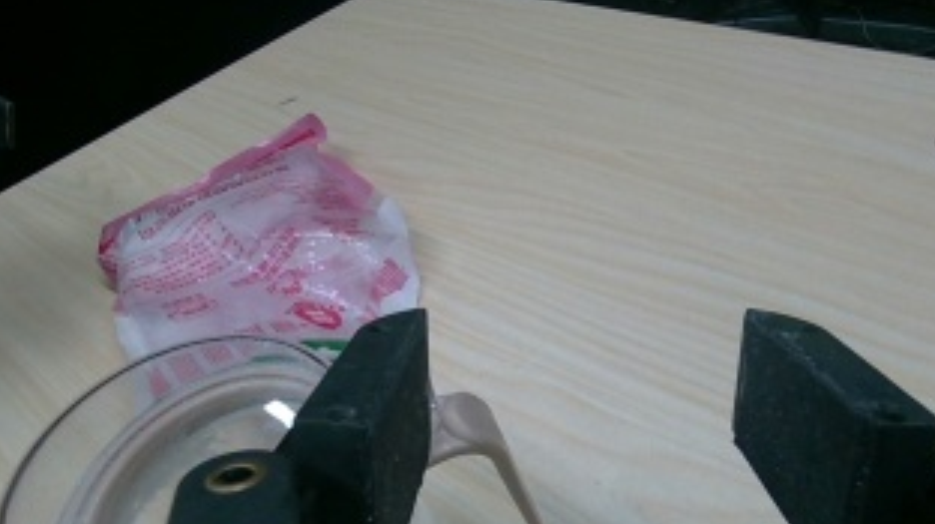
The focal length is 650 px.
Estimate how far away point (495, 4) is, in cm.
56.0
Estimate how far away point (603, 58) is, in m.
0.465
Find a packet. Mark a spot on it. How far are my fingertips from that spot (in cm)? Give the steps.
Where the fingertips would meet: pixel (580, 354), depth: about 11.2 cm
Packet: pixel (268, 250), depth: about 31.1 cm
Ahead = object depth - fingertip depth = 31.1 - 11.2 = 19.9 cm
Right of the fingertips: about -13.4 cm
Down from the fingertips: about -3.8 cm
Distance = sqrt(ahead^2 + right^2 + down^2) = sqrt(19.9^2 + (-13.4)^2 + (-3.8)^2) = 24.3 cm
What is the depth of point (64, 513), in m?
0.153
